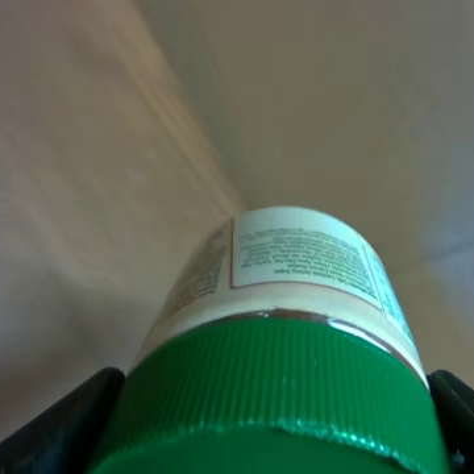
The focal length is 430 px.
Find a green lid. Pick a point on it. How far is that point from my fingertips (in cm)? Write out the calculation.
Where the fingertips would meet: pixel (278, 391), depth ≈ 9.5 cm
Green lid: pixel (266, 394), depth ≈ 6.2 cm
Ahead = object depth - fingertip depth = 6.2 - 9.5 = -3.3 cm
Right of the fingertips ≈ -0.2 cm
Down from the fingertips ≈ -1.2 cm
Total distance = √(ahead² + right² + down²) = √((-3.3)² + (-0.2)² + (-1.2)²) = 3.5 cm
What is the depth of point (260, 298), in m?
0.079
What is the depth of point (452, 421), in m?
0.077
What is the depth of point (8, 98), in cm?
24.5
